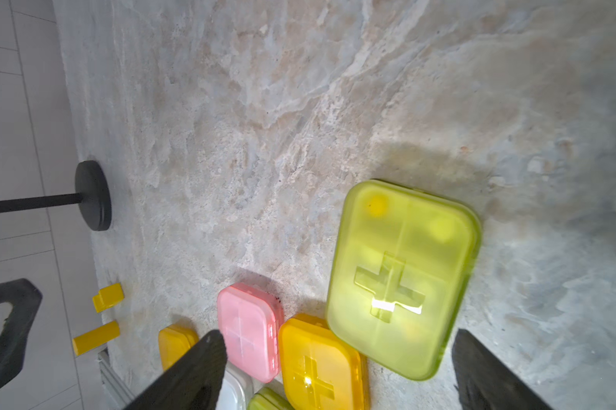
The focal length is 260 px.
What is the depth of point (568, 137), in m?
0.114
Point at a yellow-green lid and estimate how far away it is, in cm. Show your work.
Pixel: (408, 235)
Opposite edges: (370, 358), (422, 191)
Apparent size = √((422 − 370)² + (358 − 191)²) = 175 px
True size ≈ 10.0 cm
Distance from the camera = focal length × true size ÷ apparent size = 260 × 10.0 ÷ 175 = 14.9 cm
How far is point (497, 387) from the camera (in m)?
0.069
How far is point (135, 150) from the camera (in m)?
0.360
